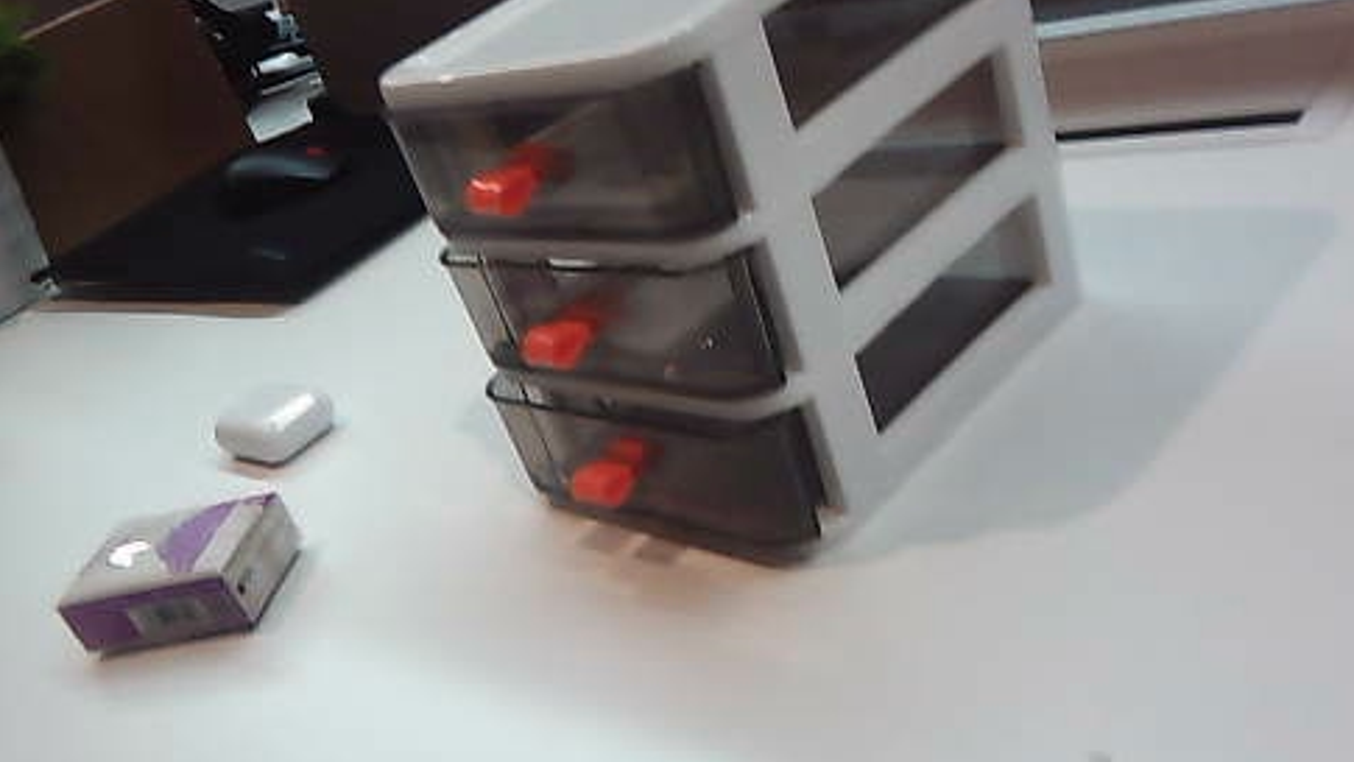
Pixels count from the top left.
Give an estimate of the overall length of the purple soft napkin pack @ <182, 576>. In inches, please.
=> Approximately 4 in.
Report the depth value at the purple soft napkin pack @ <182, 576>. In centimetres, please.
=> 46 cm from the camera.
